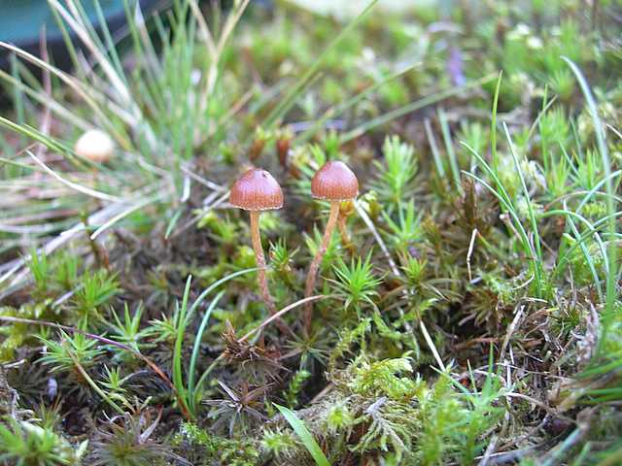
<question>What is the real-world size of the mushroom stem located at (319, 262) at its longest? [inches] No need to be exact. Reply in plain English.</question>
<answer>close to 1 in</answer>
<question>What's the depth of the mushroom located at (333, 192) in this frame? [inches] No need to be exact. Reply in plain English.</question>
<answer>6 in or so.</answer>
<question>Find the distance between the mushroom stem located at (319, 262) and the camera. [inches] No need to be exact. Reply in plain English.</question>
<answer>7 in from the camera.</answer>
